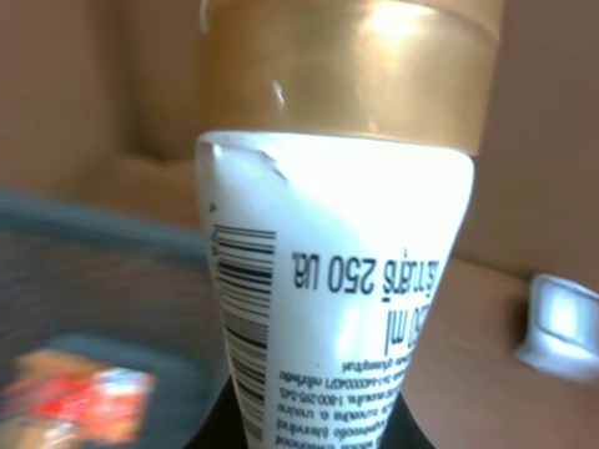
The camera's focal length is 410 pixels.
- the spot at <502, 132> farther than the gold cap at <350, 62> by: 46.3 cm.
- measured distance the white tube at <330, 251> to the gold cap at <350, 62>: 2.6 cm.
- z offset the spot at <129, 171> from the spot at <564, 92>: 27.0 cm.
